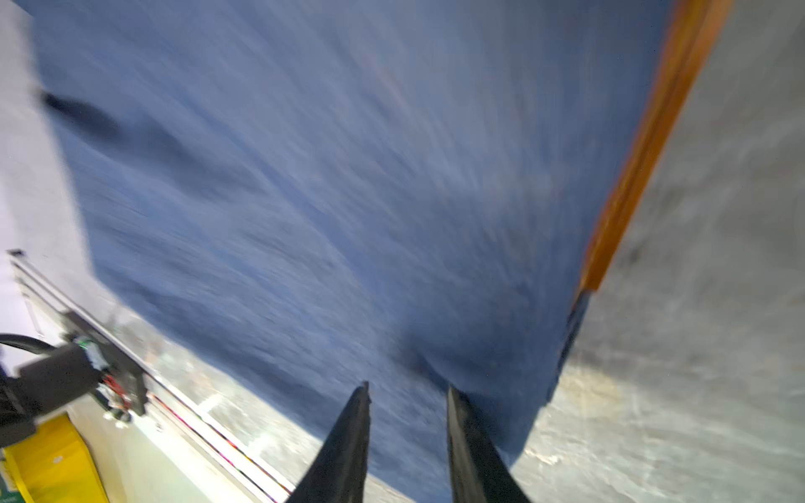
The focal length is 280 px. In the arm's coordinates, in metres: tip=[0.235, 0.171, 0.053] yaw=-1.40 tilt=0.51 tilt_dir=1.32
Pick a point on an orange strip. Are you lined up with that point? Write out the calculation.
Orange strip: at (700, 28)
Spot straight below the gripper: (441, 339)
Gap right in the picture ≈ 0.066 m
Gap up in the picture ≈ 0.103 m
Picture right, in the arm's axes = (cos(yaw), sin(yaw)) = (cos(-1.40), sin(-1.40)) = (0.170, -0.985)
Picture up, in the arm's axes = (-sin(yaw), cos(yaw)) = (0.985, 0.170)
Move = gap right × picture right + gap up × picture up = 0.066 × (0.170, -0.985) + 0.103 × (0.985, 0.170) = (0.113, -0.048) m
Target = tip + move = (0.235, 0.171) + (0.113, -0.048) = (0.348, 0.123) m
Distance to move = √(0.113² + (-0.048)²) = 0.123 m
Lined up (within 0.02 m)? 0.123 ≥ 0.02, so no
